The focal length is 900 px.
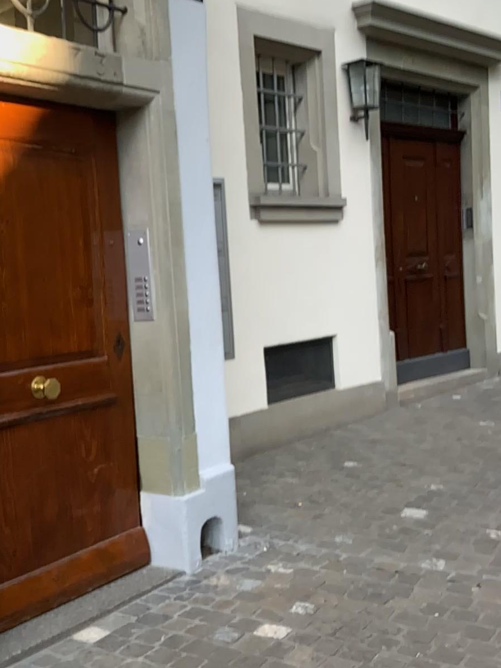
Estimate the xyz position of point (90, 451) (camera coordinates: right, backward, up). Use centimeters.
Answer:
(-61, -341, -45)

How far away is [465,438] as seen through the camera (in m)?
4.99

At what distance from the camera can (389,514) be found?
3898 mm

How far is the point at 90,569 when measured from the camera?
333 centimetres

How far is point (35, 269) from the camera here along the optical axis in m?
3.19

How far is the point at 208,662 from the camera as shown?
2.69 m

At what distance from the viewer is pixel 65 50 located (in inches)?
118

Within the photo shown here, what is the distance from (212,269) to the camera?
3817 mm

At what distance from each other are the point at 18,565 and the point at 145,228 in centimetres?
133

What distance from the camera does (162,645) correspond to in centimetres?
281

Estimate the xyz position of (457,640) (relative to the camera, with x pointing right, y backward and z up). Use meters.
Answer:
(0.61, -2.77, -0.91)

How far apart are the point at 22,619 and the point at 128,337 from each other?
3.64ft

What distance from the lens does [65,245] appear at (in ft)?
10.9

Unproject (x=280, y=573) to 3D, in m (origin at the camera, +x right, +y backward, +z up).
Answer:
(0.11, -3.35, -0.88)
